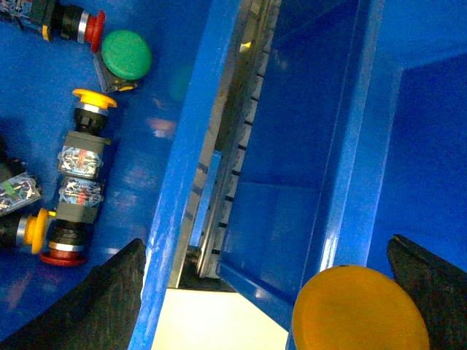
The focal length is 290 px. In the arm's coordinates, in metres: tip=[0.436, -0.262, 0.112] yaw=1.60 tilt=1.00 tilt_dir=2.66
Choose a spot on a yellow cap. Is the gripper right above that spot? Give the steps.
Yellow cap: at (351, 308)
Going straight down, the gripper lands at: (172, 247)
Gap right in the image ~ 0.008 m
Gap up in the image ~ -0.019 m
Image right, in the arm's axes = (cos(yaw), sin(yaw)) = (cos(1.60), sin(1.60)) = (-0.029, 1.000)
Image up, in the arm's axes = (-sin(yaw), cos(yaw)) = (-1.000, -0.029)
Move = gap right * image right + gap up * image up = 0.008 * (-0.029, 1.000) + (-0.019) * (-1.000, -0.029) = (0.019, 0.009) m
New position = tip + move = (0.436, -0.262) + (0.019, 0.009) = (0.455, -0.253) m
Distance to move = sqrt(0.019**2 + 0.009**2) = 0.021 m
Lined up (within 0.02 m)? 0.021 >= 0.02, so no
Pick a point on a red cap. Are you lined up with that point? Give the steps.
Red cap: at (95, 28)
Going straight down, the gripper lands at: (172, 247)
Gap right in the image ~ -0.043 m
Gap up in the image ~ 0.178 m
Image right, in the arm's axes = (cos(yaw), sin(yaw)) = (cos(1.60), sin(1.60)) = (-0.029, 1.000)
Image up, in the arm's axes = (-sin(yaw), cos(yaw)) = (-1.000, -0.029)
Move = gap right * image right + gap up * image up = -0.043 * (-0.029, 1.000) + 0.178 * (-1.000, -0.029) = (-0.177, -0.048) m
New position = tip + move = (0.436, -0.262) + (-0.177, -0.048) = (0.259, -0.310) m
Distance to move = sqrt((-0.177)**2 + (-0.048)**2) = 0.183 m
Lined up (within 0.02 m)? 0.183 >= 0.02, so no
